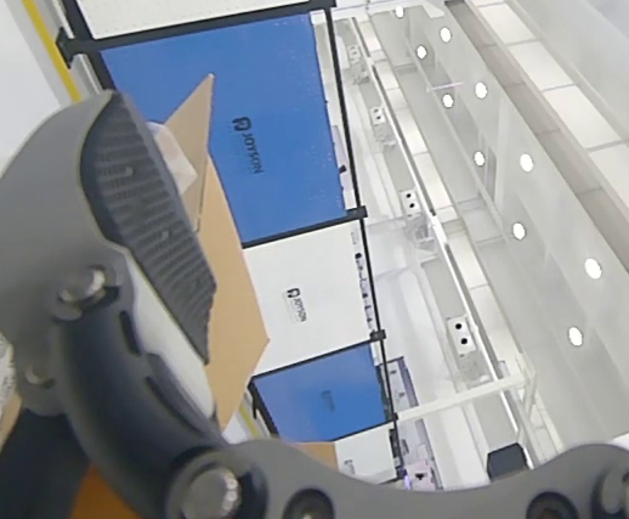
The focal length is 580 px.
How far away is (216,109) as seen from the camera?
2906mm

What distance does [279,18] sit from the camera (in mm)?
2558

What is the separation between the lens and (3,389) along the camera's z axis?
332 millimetres

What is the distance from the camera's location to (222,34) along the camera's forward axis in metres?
2.595

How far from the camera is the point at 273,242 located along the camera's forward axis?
3.731m

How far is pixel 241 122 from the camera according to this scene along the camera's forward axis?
2983 mm

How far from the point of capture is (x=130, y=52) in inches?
102.91

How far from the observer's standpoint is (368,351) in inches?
187.90
